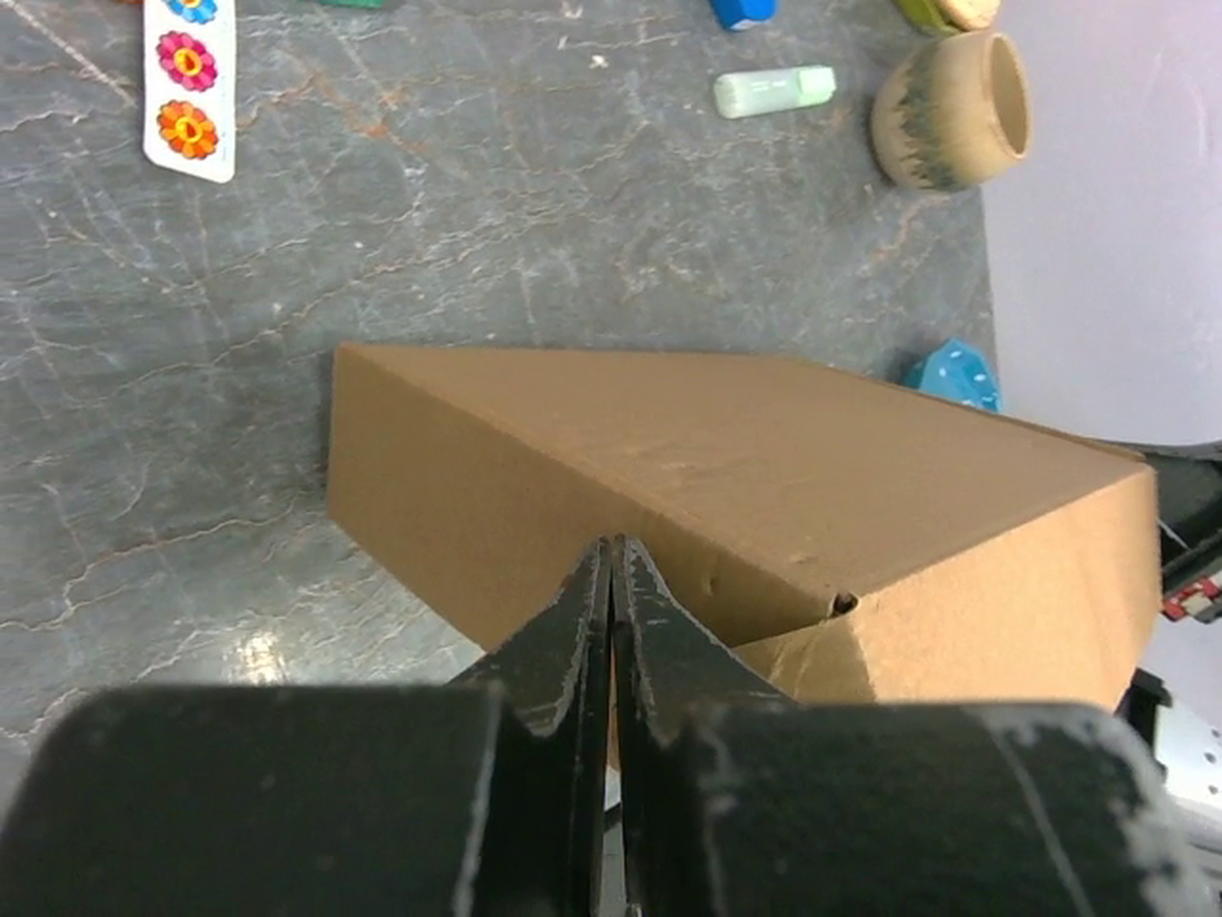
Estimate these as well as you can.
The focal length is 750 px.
the paper box seen at x=884, y=543–the flower sticker strip seen at x=188, y=33 distance: 0.25 metres
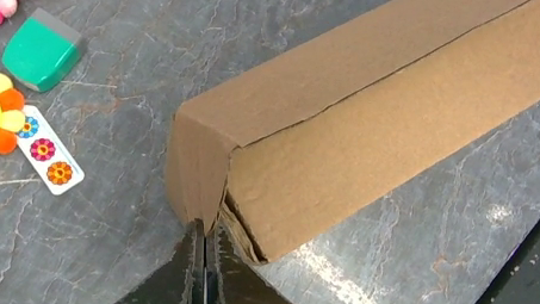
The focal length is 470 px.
the green highlighter seen at x=42, y=53–the flower sticker strip seen at x=55, y=166 distance: 0.08 metres
